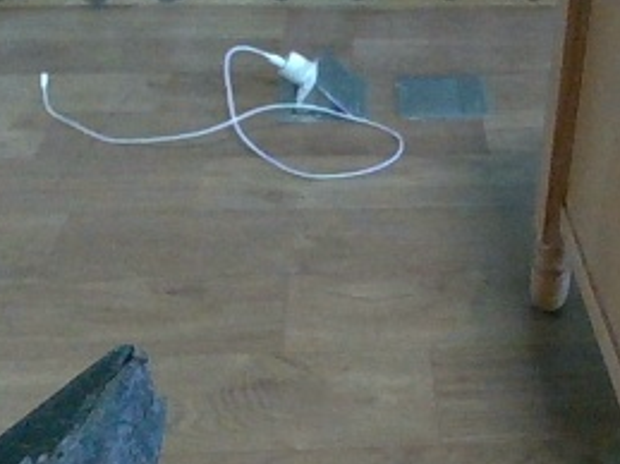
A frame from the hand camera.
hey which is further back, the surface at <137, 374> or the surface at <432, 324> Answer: the surface at <432, 324>
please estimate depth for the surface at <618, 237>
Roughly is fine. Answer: 0.63 metres
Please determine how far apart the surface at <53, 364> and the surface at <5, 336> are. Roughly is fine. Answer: 0.06 metres
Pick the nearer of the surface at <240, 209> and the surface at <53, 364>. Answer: the surface at <53, 364>
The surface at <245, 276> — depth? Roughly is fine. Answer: 0.97 metres
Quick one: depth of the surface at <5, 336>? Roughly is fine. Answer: 0.92 metres
